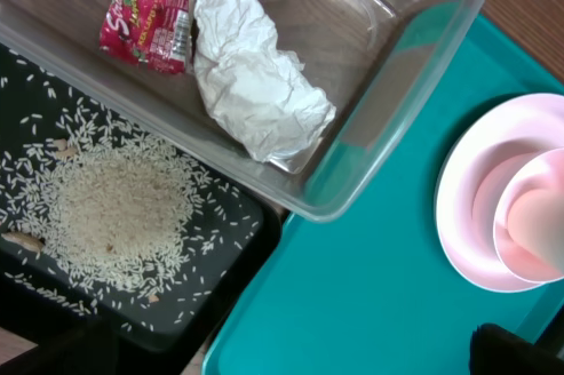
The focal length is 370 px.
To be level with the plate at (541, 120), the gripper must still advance 10.2 inches.
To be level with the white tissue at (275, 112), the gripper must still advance 7.5 inches.
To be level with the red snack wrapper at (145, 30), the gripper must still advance 8.4 inches.
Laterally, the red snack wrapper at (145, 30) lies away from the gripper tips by 4.1 inches left.
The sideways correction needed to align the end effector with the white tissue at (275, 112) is 0.5 inches left.
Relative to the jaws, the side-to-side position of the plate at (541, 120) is 8.6 inches right.
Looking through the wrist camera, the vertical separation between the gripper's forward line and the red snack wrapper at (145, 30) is 2.7 inches up.
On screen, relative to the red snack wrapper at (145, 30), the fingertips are lower.
